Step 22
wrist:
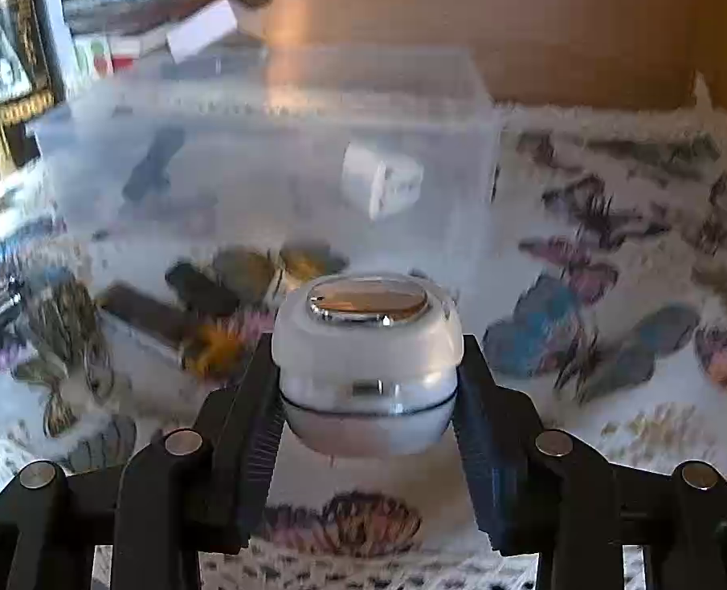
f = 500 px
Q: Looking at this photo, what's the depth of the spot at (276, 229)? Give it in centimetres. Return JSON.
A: {"value_cm": 25.2}
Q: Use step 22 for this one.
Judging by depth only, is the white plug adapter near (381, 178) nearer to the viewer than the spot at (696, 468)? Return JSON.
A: {"value": false}
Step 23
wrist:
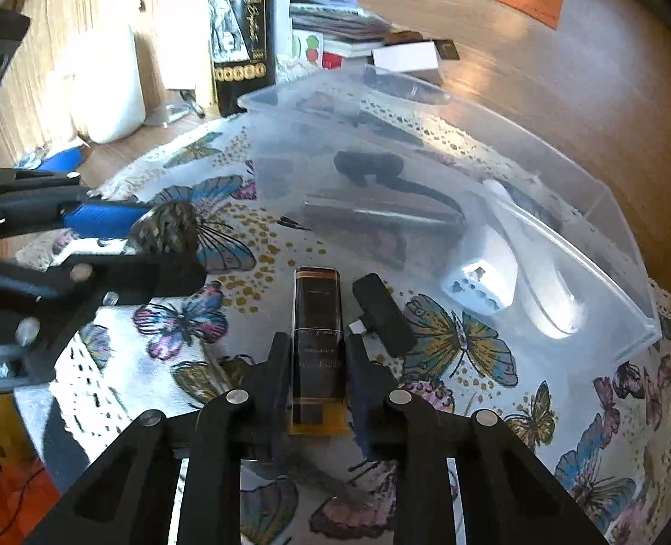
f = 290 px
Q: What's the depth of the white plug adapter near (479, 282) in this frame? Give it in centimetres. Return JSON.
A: {"value_cm": 13.0}
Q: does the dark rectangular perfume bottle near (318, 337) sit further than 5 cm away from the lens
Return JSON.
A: {"value": true}
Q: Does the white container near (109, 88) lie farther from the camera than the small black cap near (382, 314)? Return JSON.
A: {"value": true}
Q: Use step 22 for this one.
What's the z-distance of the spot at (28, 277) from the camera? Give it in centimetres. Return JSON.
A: {"value_cm": 23.8}
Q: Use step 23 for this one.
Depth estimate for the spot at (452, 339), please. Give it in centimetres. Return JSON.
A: {"value_cm": 13.5}
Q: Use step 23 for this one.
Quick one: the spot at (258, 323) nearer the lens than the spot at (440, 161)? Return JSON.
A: {"value": true}
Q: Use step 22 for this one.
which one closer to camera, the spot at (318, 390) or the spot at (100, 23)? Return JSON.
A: {"value": "spot at (318, 390)"}
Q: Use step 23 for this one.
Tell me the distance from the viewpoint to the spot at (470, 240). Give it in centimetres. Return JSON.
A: {"value_cm": 11.6}
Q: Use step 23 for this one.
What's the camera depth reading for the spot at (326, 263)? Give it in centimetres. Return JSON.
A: {"value_cm": 15.4}
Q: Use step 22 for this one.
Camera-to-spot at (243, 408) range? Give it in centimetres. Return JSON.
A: {"value_cm": 9.0}
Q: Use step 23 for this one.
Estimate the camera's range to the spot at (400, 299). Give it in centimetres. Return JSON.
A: {"value_cm": 14.5}
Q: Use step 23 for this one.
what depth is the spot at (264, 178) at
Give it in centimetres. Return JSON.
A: {"value_cm": 16.1}
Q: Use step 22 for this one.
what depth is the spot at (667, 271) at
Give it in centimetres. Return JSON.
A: {"value_cm": 22.4}
